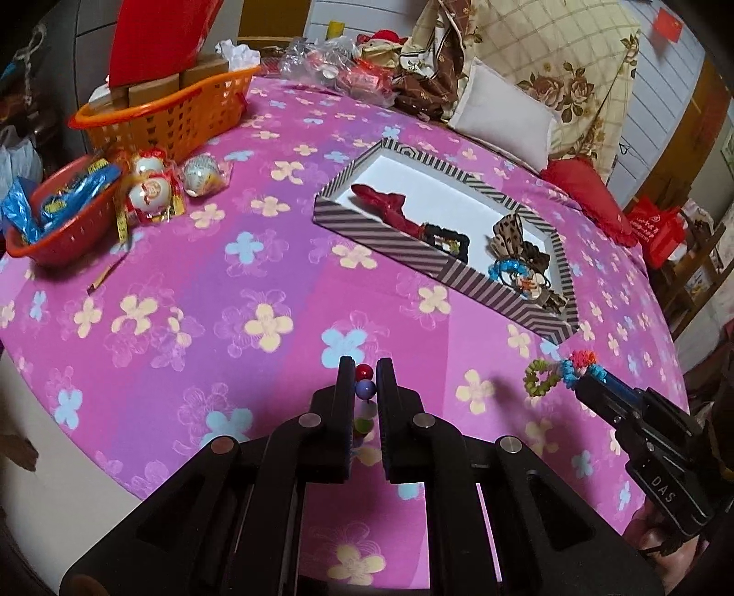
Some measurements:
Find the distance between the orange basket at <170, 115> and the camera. I'd estimate 235 mm.
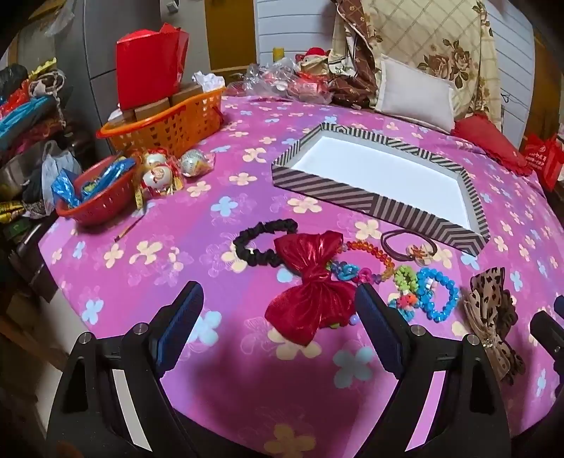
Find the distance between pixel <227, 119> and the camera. I'd estimate 568 mm.
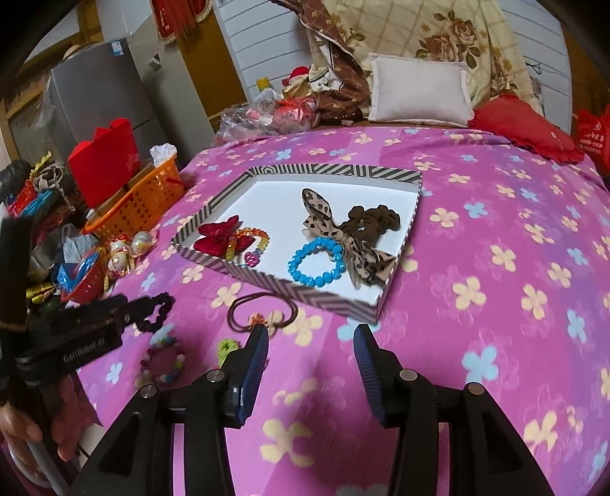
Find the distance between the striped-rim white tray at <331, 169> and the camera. I'd estimate 358 mm.
